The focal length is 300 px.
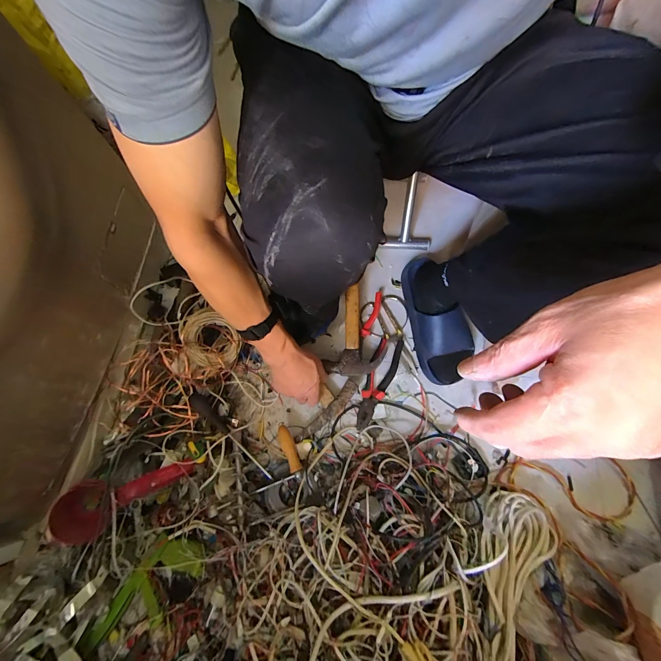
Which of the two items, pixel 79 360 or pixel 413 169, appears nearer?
pixel 413 169

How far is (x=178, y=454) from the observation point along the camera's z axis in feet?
1.853

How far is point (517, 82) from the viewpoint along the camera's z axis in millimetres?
309

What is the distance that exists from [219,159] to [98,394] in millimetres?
513

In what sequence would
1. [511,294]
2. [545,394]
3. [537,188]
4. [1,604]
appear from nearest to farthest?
[545,394], [537,188], [511,294], [1,604]

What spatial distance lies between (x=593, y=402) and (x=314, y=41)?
300mm

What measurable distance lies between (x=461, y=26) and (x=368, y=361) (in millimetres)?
504

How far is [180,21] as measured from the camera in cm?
18.6

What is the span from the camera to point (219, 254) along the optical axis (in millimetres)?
352

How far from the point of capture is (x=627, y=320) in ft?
0.427

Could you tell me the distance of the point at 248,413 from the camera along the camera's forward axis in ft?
2.006

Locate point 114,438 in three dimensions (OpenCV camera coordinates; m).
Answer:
(-0.421, 0.211, 0.587)

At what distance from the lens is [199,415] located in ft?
1.917

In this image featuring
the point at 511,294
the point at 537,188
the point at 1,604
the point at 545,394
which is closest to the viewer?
the point at 545,394

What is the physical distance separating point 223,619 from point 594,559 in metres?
0.632

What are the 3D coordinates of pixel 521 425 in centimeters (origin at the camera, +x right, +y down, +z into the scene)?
(9.8, 4.9, 15.5)

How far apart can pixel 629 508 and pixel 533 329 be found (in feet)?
2.213

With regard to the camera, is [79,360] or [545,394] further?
[79,360]

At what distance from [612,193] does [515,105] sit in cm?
14.1

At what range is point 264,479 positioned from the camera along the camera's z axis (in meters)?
0.564

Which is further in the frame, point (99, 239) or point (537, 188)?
point (99, 239)

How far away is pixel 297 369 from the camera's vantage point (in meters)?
0.499

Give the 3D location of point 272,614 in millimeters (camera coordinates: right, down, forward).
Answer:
(-93, 454, 483)
